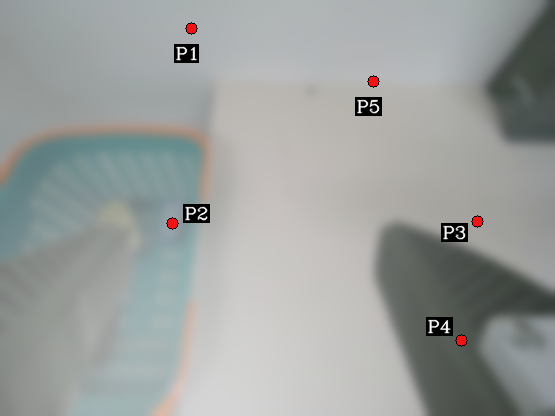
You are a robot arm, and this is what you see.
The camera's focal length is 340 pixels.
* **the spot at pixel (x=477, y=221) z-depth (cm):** 48.1
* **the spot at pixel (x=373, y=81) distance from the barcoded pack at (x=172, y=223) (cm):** 44.1
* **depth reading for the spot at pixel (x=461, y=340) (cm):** 6.9
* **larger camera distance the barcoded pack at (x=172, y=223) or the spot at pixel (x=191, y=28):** barcoded pack at (x=172, y=223)
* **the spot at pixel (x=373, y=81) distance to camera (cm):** 60.3
